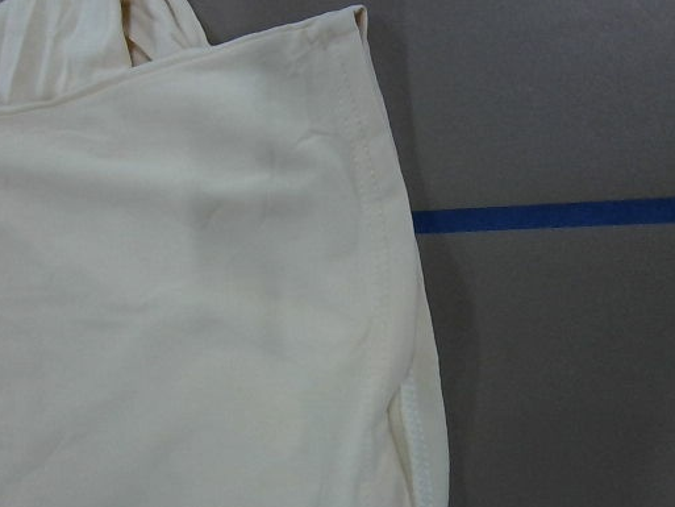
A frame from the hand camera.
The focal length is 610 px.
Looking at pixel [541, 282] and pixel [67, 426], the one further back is pixel [67, 426].
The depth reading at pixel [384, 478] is 25.5 centimetres.
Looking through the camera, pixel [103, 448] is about 29.9 centimetres away.
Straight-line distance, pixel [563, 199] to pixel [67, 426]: 25.6 centimetres.
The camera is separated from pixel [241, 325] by 27.7 centimetres.
